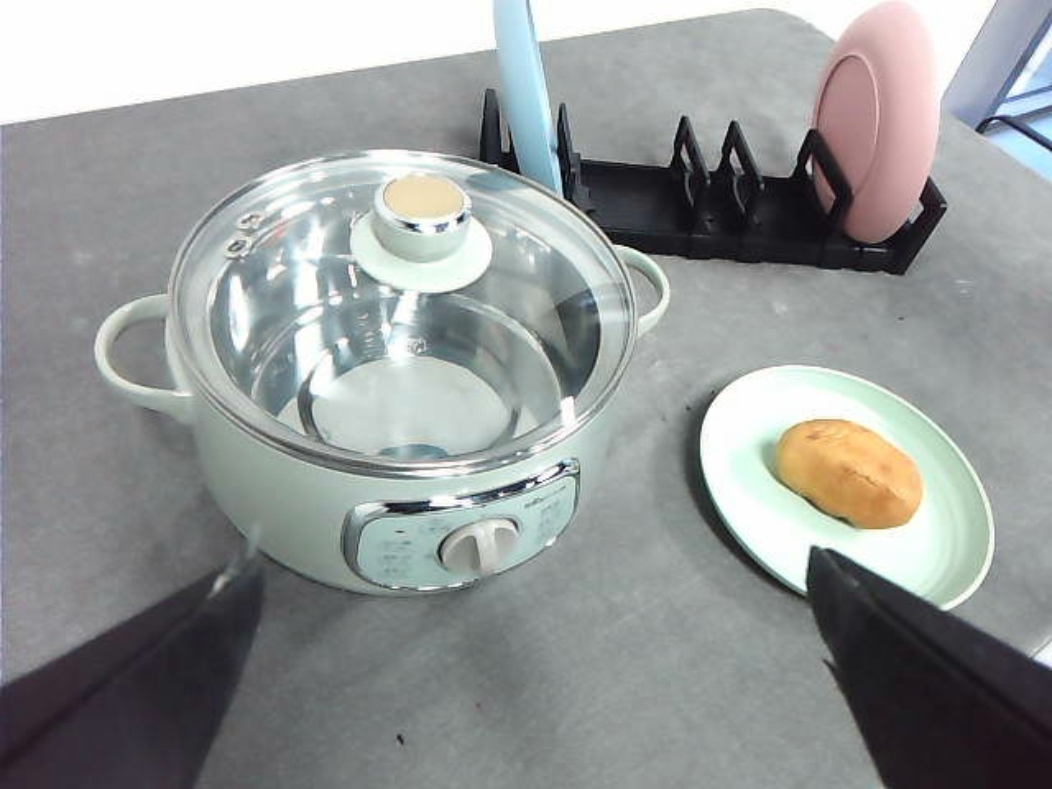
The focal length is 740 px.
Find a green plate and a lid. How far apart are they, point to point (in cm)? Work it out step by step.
Green plate: at (937, 558), depth ≈ 50.0 cm
Lid: at (451, 275), depth ≈ 36.4 cm
Gap across the image ≈ 34.9 cm
Depth gap = 50.0 - 36.4 = 13.6 cm
Total distance = √(gap across the image² + depth gap²) = √(34.9² + 13.6²) = 37.5 cm
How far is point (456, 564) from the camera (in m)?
0.364
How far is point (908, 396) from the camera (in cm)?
61.1
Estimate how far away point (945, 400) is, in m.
0.615
